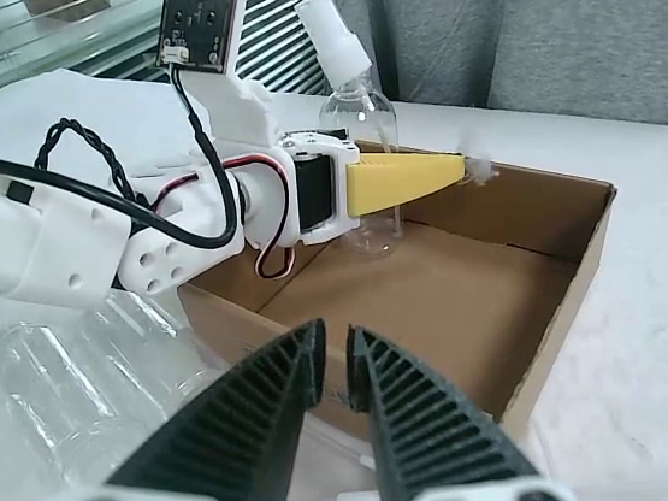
Please tell me whether pixel (652, 178) or the loose bottle at (74, 379) is farther from the camera.
A) pixel (652, 178) B) the loose bottle at (74, 379)
A
Distance of pixel (508, 263) from the lens?
A) 6.7 in B) 12.2 in
B
Please give distance of pixel (533, 57) from the loose bottle at (74, 379).
A) 15.1 in B) 35.8 in C) 23.2 in
A
When you look at this picture and think about how far things are from the camera, which would you say is nearer, pixel (509, 342) or pixel (225, 64)?
A) pixel (225, 64) B) pixel (509, 342)
A
please estimate depth for pixel (238, 324)
A) 9.2 in B) 4.2 in
A
What distance is pixel (533, 57) from the camera at?
A) 4.8 in B) 8.9 in C) 16.4 in
C
